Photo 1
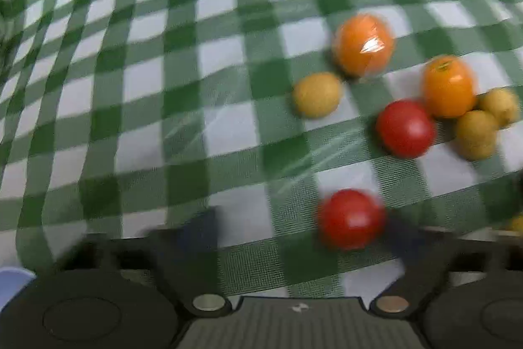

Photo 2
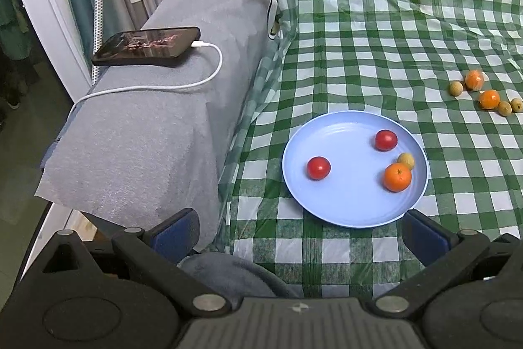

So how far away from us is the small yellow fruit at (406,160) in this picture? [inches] 16.2
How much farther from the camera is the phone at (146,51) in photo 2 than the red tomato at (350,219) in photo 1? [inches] 8.7
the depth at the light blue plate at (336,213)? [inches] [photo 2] 15.1
